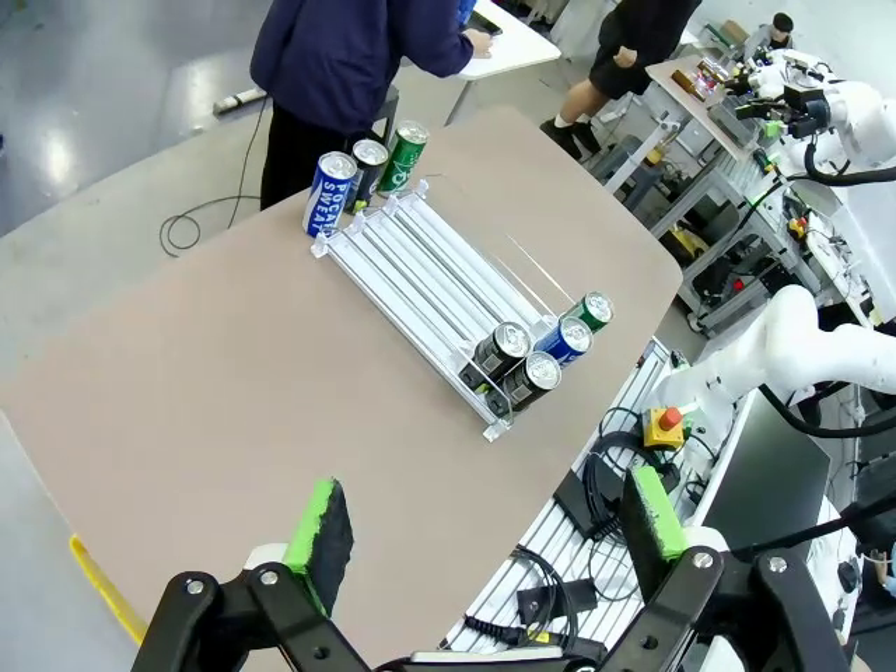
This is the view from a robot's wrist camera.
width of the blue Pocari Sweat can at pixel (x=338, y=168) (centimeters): 5.1
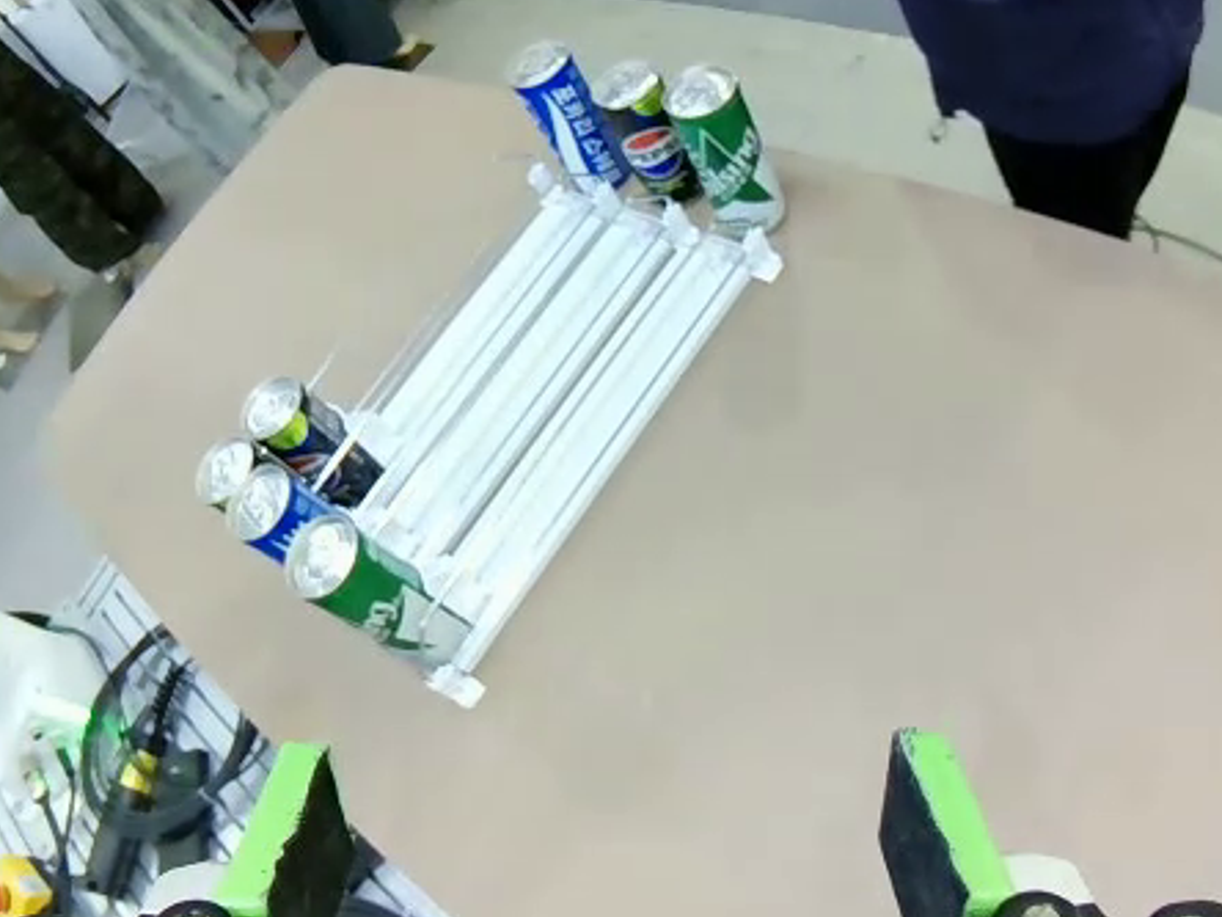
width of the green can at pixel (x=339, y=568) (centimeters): 4.7
